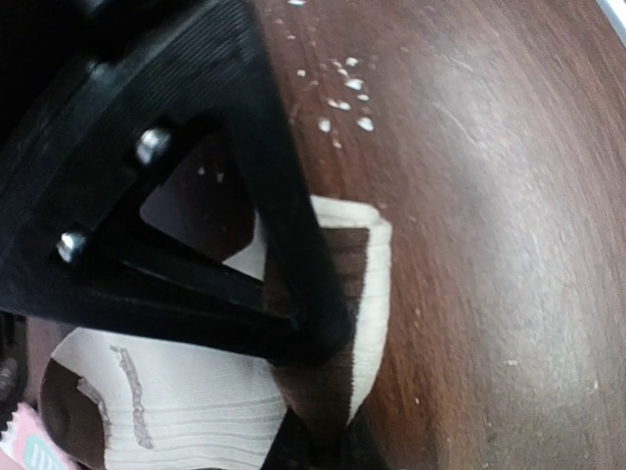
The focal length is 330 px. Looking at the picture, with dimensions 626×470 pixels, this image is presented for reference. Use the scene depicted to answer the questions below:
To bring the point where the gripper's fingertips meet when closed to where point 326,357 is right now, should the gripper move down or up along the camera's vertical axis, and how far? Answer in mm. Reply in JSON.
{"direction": "up", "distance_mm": 24}

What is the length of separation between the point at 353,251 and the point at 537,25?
10.1 centimetres

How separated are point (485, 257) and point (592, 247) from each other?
1.40 inches

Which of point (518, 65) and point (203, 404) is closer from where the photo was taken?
point (518, 65)

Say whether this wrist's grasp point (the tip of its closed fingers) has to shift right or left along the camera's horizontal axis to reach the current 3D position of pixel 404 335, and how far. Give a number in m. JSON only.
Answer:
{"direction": "right", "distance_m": 0.023}

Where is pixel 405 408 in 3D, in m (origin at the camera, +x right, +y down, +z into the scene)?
(0.026, 0.051, 0.092)

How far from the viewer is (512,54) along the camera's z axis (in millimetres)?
82

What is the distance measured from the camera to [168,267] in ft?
0.226

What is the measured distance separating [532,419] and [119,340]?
163 millimetres

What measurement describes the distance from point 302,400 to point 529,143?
9.8 centimetres

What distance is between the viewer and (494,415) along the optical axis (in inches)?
3.28

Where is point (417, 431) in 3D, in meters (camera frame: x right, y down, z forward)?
(0.030, 0.059, 0.090)

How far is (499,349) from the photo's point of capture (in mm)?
84

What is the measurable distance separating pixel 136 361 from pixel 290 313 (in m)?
0.093

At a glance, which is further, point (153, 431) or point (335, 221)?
point (153, 431)

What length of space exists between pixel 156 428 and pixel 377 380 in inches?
4.05

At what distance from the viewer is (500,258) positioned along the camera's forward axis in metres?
0.085

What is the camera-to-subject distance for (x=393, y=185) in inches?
3.69

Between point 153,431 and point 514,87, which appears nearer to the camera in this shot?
point 514,87

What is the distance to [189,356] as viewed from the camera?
0.113m

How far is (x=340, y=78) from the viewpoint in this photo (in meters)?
0.098

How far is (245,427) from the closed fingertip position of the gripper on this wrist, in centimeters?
3.5

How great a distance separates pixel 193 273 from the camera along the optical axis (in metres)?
0.073

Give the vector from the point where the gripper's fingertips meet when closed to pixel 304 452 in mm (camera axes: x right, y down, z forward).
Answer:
(-5, -5, -27)

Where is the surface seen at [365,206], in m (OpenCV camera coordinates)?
(0.013, -0.011, 0.096)
